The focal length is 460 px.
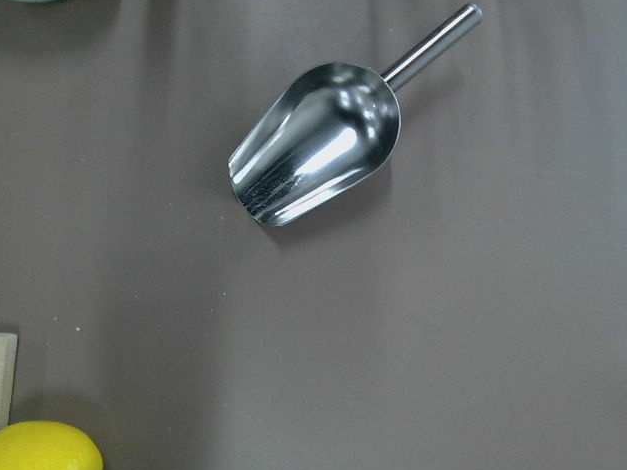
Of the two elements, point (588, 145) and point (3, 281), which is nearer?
point (3, 281)

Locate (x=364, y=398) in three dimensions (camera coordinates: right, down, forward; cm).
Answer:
(4.1, 13.1, 37.1)

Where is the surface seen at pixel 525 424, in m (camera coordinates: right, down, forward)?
(0.171, 0.153, 0.373)

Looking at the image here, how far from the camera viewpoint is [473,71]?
0.411 metres

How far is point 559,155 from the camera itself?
15.89 inches

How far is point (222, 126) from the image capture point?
396 millimetres

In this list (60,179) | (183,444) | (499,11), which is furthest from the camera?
(499,11)

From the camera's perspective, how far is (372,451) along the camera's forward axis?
0.366m

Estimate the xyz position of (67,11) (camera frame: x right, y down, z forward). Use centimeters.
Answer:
(-21.6, -19.6, 40.5)

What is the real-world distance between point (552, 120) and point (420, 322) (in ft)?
0.705

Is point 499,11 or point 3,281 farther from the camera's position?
point 499,11

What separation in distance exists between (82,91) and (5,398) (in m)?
0.254

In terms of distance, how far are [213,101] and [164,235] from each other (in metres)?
0.122

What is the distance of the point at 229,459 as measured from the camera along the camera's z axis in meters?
0.360

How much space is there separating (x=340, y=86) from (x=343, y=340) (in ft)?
0.671

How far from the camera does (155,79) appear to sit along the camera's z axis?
0.399 meters

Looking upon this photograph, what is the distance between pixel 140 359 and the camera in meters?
0.368

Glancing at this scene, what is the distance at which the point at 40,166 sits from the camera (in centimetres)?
38.6

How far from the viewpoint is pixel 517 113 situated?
16.04 inches

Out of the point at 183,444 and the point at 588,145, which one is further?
the point at 588,145

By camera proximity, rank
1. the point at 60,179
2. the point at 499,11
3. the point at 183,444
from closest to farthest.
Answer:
the point at 183,444, the point at 60,179, the point at 499,11

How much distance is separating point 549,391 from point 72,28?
508mm

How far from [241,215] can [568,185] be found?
11.16 inches
